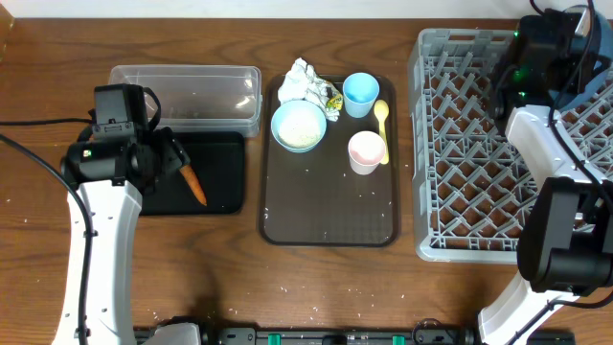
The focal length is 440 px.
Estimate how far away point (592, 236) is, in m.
0.501
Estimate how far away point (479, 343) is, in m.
0.678
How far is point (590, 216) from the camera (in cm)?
50.7
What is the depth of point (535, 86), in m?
0.666
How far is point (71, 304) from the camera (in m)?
0.411
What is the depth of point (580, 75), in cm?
67.9
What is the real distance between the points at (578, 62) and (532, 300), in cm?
38.5
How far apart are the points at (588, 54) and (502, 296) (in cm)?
39.3
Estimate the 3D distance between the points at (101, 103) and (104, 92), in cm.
1.4
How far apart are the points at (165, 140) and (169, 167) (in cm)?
4.1
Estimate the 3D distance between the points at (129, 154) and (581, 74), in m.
0.665
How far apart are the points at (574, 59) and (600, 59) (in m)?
0.078
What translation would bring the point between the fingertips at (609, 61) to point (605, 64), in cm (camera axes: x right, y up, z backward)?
-1.0, -0.6, 0.6
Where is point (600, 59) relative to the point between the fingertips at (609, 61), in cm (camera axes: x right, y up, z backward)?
-2.6, -0.1, 1.5
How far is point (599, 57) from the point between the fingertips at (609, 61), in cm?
3.4
